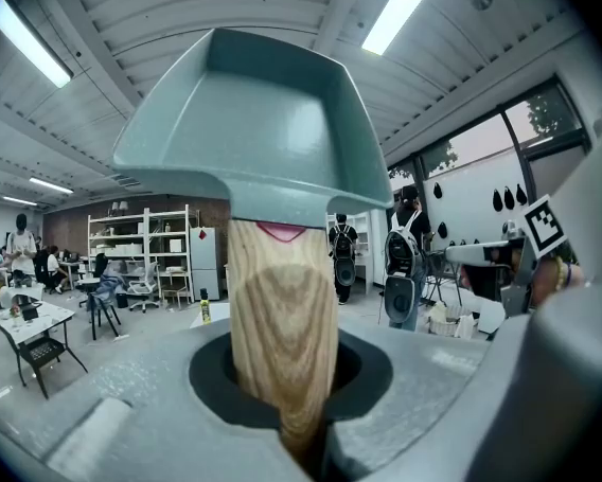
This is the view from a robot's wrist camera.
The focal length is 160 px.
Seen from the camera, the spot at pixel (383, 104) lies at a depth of 1.65 m.
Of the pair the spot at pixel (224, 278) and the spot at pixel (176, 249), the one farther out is the spot at pixel (224, 278).
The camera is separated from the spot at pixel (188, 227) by 2.76 m.
